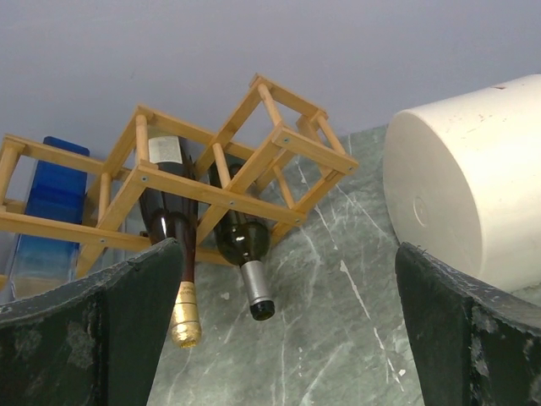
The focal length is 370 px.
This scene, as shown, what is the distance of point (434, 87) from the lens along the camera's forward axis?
710 mm

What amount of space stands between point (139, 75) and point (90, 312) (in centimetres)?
54.9

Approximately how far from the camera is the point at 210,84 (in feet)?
1.980

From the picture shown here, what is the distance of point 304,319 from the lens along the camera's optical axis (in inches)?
19.53

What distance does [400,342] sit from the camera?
1.489 feet

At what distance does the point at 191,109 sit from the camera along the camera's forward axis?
62.7 centimetres

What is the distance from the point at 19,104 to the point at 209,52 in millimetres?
285

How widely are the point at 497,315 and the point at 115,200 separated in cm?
40.2

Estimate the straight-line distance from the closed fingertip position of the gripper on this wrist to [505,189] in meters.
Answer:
0.254

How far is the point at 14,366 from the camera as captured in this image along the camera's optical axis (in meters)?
0.067

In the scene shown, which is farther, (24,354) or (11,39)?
(11,39)

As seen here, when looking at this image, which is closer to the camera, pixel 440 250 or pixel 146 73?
pixel 440 250

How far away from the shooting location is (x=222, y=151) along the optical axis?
1.660ft

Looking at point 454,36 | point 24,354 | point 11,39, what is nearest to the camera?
point 24,354

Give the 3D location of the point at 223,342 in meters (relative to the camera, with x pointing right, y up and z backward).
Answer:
(-0.062, -0.187, -0.493)

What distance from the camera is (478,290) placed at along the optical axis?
8.9 cm

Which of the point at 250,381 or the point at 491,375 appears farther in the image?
the point at 250,381

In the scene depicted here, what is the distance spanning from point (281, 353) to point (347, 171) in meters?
0.250

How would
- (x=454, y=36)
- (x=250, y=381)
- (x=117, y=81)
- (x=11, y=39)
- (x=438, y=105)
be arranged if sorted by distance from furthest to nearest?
(x=454, y=36) > (x=117, y=81) > (x=11, y=39) > (x=250, y=381) > (x=438, y=105)

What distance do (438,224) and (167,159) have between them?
0.335 meters

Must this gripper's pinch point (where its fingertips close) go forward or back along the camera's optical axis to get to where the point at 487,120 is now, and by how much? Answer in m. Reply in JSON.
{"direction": "forward", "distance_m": 0.187}

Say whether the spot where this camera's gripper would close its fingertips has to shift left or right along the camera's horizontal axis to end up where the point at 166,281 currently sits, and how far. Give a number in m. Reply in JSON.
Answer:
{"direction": "left", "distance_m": 0.045}

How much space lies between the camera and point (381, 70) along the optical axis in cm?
65.6

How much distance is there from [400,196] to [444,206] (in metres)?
0.114

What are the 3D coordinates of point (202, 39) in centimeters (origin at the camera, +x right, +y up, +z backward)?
(-10.0, 24.2, -55.1)

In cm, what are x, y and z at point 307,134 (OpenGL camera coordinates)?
(5.3, 9.6, -51.6)

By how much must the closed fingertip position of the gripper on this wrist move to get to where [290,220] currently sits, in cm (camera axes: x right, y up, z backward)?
(2.0, -0.5, -34.9)
